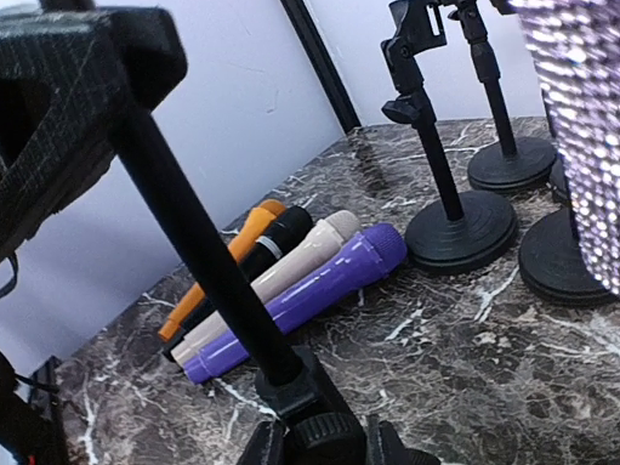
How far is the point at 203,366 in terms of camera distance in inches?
13.92

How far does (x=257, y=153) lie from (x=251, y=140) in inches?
1.08

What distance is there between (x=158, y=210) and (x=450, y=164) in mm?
484

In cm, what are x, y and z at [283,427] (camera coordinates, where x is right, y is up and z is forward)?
(-0.7, -4.6, 9.1)

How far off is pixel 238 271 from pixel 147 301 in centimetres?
54.5

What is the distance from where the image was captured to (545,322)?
0.831 ft

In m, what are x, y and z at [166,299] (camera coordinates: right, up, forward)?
(-0.201, -0.094, 0.556)

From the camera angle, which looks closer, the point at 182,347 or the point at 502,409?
the point at 502,409

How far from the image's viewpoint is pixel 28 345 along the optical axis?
1.788 ft

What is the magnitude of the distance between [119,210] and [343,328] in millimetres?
442

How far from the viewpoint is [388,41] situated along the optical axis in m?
0.295

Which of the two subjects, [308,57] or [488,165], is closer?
[488,165]

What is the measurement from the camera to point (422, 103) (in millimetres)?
301

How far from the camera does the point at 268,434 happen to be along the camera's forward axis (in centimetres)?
8.6

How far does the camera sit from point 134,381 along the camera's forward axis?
0.418 meters

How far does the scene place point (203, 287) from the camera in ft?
0.296

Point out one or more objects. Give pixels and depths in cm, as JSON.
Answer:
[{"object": "stand", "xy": [206, 251], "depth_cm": 8.6}]
